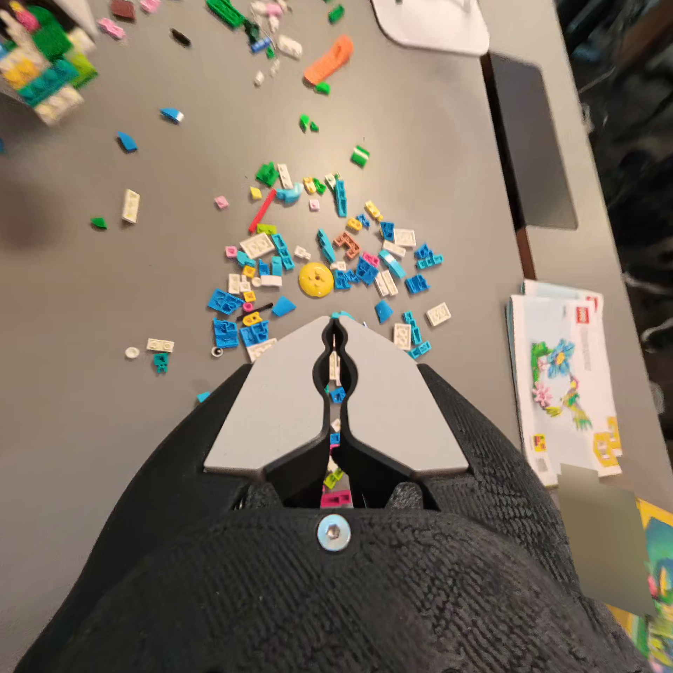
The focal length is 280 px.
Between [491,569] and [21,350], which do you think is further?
[21,350]

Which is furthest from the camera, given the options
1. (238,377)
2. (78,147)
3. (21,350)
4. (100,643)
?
(78,147)

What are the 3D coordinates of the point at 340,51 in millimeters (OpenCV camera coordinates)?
(5, -300, 296)

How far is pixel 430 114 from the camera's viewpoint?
331 mm

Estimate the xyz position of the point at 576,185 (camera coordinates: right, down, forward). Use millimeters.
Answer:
(330, -207, 389)

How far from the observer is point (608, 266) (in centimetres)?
38.0

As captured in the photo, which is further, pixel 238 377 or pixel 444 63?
pixel 444 63

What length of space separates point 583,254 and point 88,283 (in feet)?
1.748

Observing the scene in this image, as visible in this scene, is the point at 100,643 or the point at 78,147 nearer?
the point at 100,643

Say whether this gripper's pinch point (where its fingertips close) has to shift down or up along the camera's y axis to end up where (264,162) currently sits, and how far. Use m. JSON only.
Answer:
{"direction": "up", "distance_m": 0.151}

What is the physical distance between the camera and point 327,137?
0.285 metres

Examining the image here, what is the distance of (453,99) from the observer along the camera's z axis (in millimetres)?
347

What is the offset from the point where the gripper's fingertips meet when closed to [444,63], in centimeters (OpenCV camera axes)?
(13.4, -33.0, 20.9)

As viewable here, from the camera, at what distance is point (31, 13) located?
0.147 m

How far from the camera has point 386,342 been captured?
4.11 inches

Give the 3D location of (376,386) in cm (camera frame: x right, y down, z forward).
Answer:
(1.2, 1.5, 8.5)

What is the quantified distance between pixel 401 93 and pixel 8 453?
0.473 meters

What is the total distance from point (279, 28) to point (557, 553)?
1.440ft

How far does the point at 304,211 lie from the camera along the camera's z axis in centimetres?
26.4

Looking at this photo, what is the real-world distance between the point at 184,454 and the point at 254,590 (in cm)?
3.4

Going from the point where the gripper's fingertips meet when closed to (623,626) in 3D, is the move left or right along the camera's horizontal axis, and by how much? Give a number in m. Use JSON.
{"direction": "right", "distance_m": 0.222}

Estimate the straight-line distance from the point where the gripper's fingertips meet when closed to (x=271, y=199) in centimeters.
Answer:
16.8

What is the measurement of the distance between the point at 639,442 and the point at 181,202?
560 millimetres

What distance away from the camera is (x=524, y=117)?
38.0 cm

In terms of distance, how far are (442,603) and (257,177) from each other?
0.293 m

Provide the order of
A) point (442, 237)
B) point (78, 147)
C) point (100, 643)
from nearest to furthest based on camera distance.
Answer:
1. point (100, 643)
2. point (78, 147)
3. point (442, 237)

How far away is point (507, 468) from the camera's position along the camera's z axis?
0.064 metres
